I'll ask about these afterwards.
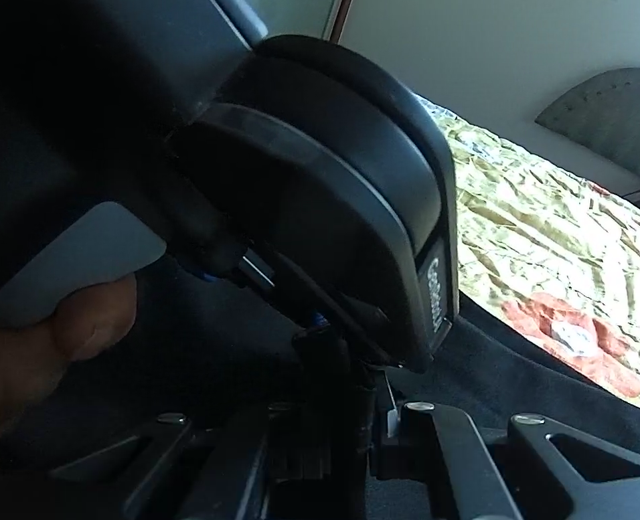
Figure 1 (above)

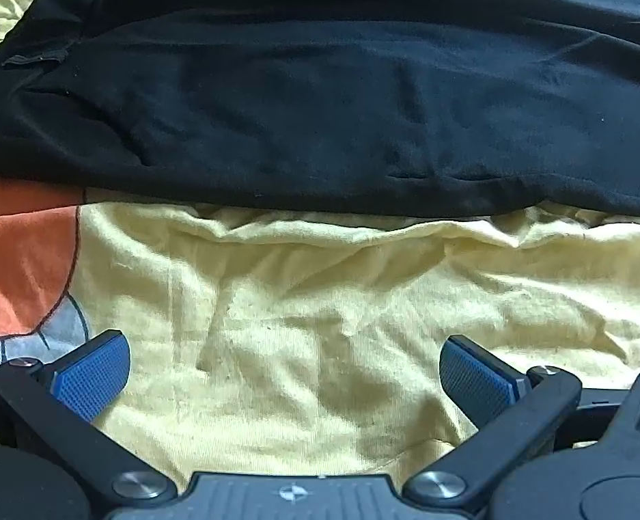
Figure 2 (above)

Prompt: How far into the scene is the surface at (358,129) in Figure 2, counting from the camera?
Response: 0.2 metres

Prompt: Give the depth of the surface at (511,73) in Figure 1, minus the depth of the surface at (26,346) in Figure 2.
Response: 1.2 metres

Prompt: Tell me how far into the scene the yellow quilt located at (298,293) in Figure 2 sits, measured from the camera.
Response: 0.2 metres

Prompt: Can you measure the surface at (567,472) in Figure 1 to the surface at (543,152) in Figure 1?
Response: 1.5 metres

